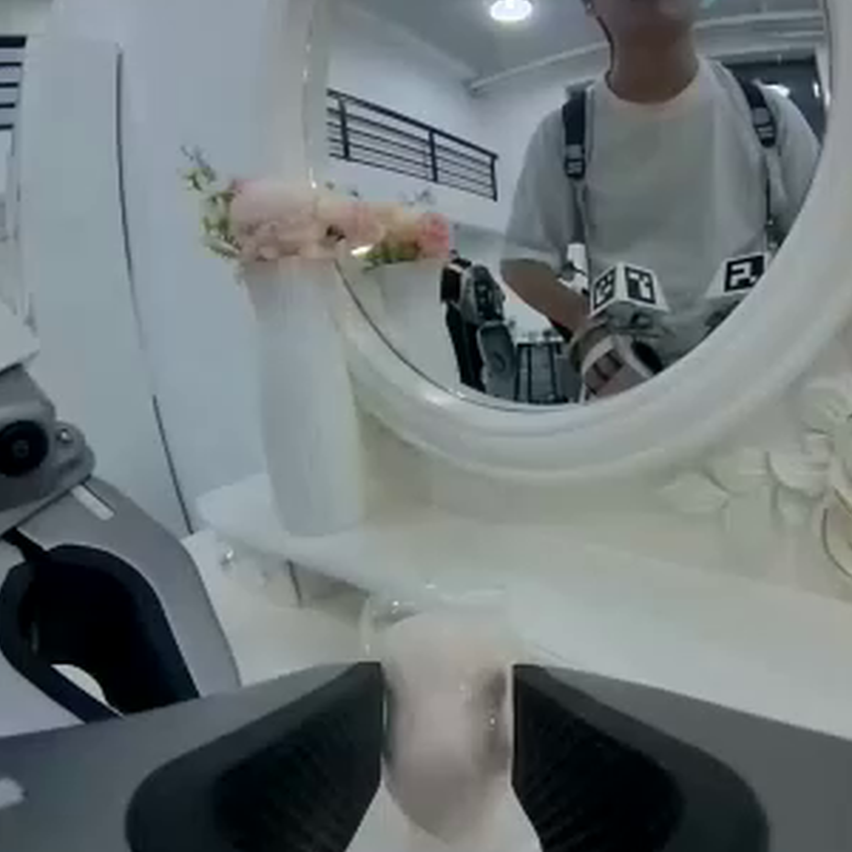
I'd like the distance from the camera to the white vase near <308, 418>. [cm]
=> Depth: 35.6 centimetres.
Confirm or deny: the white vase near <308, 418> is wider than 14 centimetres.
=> no
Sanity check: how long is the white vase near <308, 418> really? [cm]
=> Estimated 23.2 centimetres.
